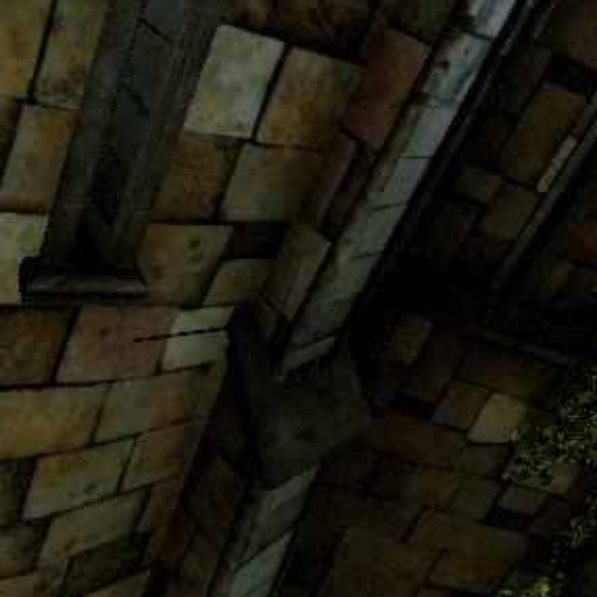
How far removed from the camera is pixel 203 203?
2944 millimetres

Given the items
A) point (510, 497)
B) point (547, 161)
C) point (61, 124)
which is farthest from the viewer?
point (510, 497)

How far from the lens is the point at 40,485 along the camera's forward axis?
132 inches

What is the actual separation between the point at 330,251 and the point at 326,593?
4.64 m

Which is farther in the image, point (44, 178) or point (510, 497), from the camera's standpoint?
point (510, 497)

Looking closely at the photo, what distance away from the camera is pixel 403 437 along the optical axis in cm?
602

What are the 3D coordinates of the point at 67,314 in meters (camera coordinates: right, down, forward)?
(-1.02, 0.06, 2.86)

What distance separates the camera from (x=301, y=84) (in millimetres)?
2883

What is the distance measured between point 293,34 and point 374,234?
1224 millimetres

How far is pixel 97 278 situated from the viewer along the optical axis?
2.70 m

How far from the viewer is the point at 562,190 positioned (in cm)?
511

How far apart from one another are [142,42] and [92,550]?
2.95m

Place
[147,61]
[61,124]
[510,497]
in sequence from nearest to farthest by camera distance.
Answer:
[61,124] < [147,61] < [510,497]

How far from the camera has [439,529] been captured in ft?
21.6

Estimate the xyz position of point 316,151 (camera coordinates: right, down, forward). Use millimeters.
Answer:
(74, -725, 3230)

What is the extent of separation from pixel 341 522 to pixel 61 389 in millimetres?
3965

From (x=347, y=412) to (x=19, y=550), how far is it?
78.3 inches

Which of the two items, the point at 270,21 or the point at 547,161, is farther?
the point at 547,161

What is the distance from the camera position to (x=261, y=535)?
4.24m

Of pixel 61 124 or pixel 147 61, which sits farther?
pixel 147 61

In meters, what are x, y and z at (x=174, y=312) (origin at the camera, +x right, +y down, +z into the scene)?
(-0.63, 0.06, 3.28)

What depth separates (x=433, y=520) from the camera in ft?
21.4

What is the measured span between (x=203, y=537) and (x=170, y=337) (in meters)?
1.55
